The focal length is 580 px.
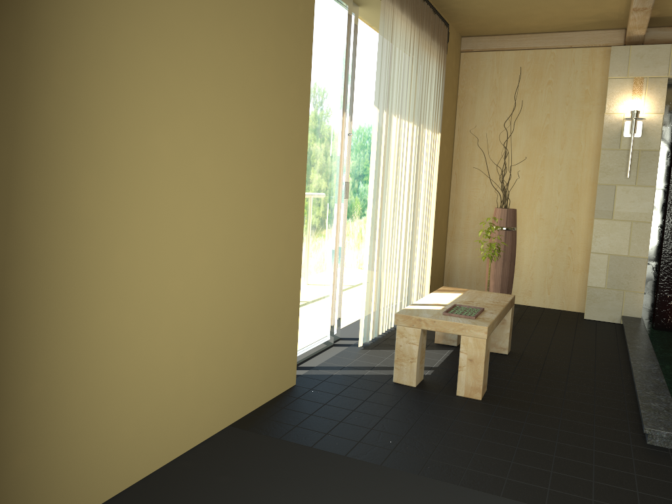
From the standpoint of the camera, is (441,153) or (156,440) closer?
(156,440)

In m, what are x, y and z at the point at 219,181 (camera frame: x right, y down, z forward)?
(-0.48, -0.25, 2.38)

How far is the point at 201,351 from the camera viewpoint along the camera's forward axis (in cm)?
237

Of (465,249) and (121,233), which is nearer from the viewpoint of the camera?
(121,233)

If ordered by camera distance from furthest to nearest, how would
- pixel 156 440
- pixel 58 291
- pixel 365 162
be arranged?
1. pixel 365 162
2. pixel 156 440
3. pixel 58 291

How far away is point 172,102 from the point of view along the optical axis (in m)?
2.08

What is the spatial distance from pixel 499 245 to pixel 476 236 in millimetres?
998

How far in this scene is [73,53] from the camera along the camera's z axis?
168 centimetres

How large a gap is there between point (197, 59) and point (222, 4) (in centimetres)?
28

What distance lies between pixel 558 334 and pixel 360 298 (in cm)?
186

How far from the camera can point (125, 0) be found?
1.84 m

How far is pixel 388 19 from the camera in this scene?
3855 millimetres

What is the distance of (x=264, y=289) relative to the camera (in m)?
2.78

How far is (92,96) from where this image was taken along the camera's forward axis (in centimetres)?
175

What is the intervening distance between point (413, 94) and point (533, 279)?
241 centimetres

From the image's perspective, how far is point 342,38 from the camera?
12.2 ft

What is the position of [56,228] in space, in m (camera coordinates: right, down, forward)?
(-0.81, -0.04, 1.68)

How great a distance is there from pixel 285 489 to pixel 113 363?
0.76 metres

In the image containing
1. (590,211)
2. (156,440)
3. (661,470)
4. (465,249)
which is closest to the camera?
(156,440)

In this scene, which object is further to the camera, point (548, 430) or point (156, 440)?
point (548, 430)

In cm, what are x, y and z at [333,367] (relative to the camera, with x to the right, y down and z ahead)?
(-2, 75, 351)

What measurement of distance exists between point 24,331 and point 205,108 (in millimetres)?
1060

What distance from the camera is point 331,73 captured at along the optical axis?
11.9 feet
